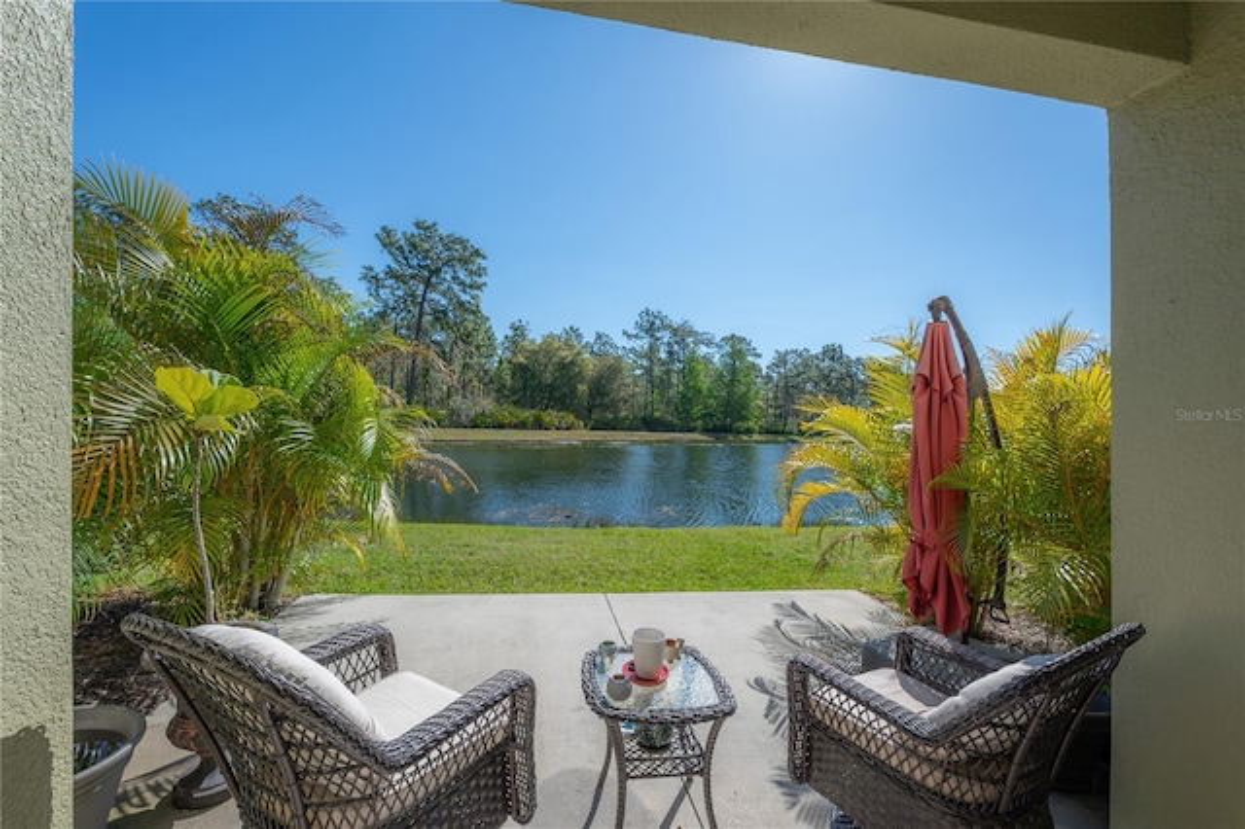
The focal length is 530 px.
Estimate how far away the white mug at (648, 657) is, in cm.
183.7
